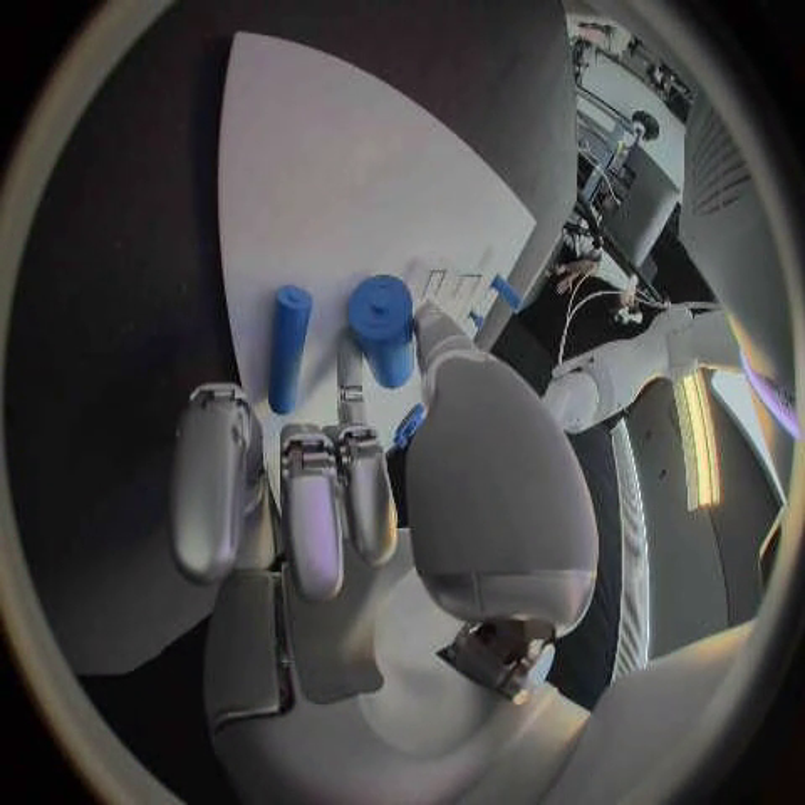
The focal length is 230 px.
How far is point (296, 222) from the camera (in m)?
0.068
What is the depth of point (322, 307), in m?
0.104
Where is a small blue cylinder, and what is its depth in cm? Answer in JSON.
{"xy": [292, 306], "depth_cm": 7.9}
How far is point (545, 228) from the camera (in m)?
0.347
